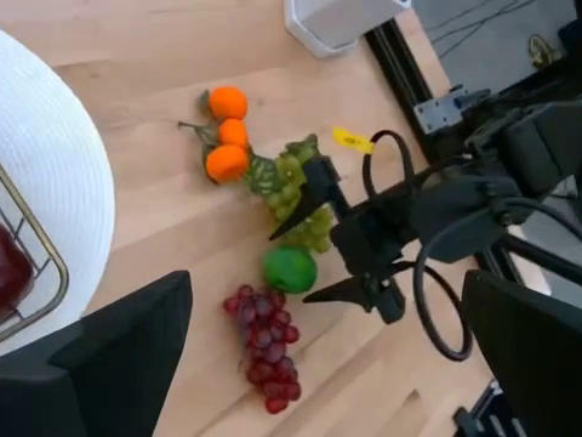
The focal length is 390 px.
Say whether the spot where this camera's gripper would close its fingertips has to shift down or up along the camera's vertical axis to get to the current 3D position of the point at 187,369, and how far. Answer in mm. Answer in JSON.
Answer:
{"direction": "down", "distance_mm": 125}

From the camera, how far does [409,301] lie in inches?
22.10

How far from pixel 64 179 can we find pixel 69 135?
0.04m

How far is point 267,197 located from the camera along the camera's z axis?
1.475 feet

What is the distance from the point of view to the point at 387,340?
0.52 m

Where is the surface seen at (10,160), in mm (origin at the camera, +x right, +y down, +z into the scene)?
(-244, -50, 336)

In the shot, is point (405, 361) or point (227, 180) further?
point (405, 361)

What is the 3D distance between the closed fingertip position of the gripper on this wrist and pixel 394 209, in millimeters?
264

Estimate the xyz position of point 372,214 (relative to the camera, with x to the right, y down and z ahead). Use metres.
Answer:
(0.076, -0.004, 0.364)

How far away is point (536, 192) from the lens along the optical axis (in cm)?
32.1

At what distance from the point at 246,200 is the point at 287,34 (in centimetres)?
27.2

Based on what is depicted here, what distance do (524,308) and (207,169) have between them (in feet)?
1.20

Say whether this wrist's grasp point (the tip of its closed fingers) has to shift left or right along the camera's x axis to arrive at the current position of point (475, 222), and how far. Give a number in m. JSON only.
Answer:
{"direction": "right", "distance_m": 0.123}

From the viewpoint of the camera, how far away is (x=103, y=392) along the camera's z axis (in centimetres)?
6.7

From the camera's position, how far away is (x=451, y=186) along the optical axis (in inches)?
11.07

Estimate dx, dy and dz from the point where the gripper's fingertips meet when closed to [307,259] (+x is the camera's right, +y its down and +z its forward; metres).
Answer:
(0.008, 0.024, 0.317)

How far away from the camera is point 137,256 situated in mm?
377

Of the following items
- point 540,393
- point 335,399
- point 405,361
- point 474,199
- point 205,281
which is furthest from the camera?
point 405,361

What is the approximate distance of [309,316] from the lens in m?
0.46

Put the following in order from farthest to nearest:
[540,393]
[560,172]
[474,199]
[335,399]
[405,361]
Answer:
[405,361], [335,399], [560,172], [474,199], [540,393]

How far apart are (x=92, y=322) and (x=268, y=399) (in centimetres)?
35.1

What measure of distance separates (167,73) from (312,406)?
1.342 feet

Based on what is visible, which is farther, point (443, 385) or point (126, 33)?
point (443, 385)

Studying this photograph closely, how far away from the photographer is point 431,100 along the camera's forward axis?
2.253 feet

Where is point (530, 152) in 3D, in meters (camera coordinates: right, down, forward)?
(0.194, -0.054, 0.318)

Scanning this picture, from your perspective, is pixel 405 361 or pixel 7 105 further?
pixel 405 361

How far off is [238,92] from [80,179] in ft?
0.62
